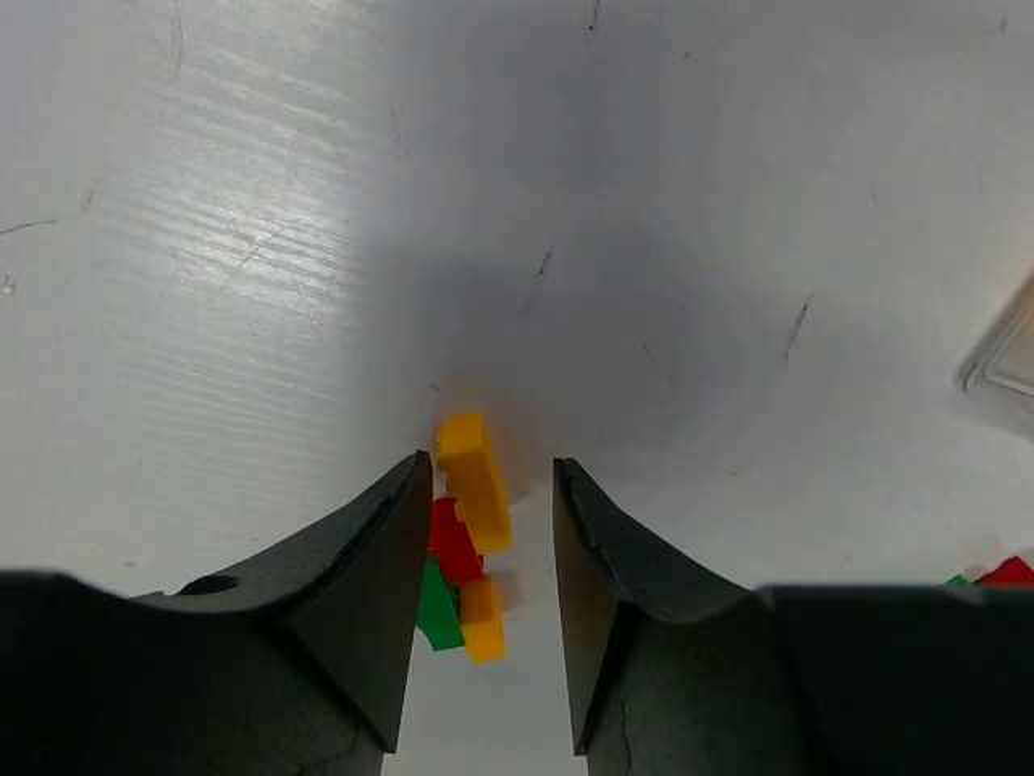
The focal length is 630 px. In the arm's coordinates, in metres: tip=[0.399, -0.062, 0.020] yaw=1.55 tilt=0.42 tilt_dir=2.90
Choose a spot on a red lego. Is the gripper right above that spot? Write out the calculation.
Red lego: at (449, 542)
Where the gripper would land: (489, 467)
Offset right in the image: about -0.010 m
Offset up in the image: about -0.022 m
Image right, in the arm's axes = (cos(yaw), sin(yaw)) = (cos(1.55), sin(1.55)) = (0.021, 1.000)
Image up, in the arm's axes = (-sin(yaw), cos(yaw)) = (-1.000, 0.021)
Move = offset right * image right + offset up * image up = -0.010 * (0.021, 1.000) + (-0.022) * (-1.000, 0.021) = (0.022, -0.010) m
Target = tip + move = (0.399, -0.062) + (0.022, -0.010) = (0.421, -0.072) m
Distance to move = sqrt(0.022^2 + (-0.010)^2) = 0.024 m
Lined up (within 0.02 m)? 0.024 >= 0.02, so no
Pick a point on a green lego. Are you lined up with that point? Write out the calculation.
Green lego: at (440, 602)
Where the gripper would land: (489, 467)
Offset right in the image: about -0.013 m
Offset up in the image: about -0.041 m
Image right, in the arm's axes = (cos(yaw), sin(yaw)) = (cos(1.55), sin(1.55)) = (0.021, 1.000)
Image up, in the arm's axes = (-sin(yaw), cos(yaw)) = (-1.000, 0.021)
Move = offset right * image right + offset up * image up = -0.013 * (0.021, 1.000) + (-0.041) * (-1.000, 0.021) = (0.041, -0.014) m
Target = tip + move = (0.399, -0.062) + (0.041, -0.014) = (0.440, -0.076) m
Distance to move = sqrt(0.041^2 + (-0.014)^2) = 0.043 m
Lined up (within 0.02 m)? 0.043 >= 0.02, so no
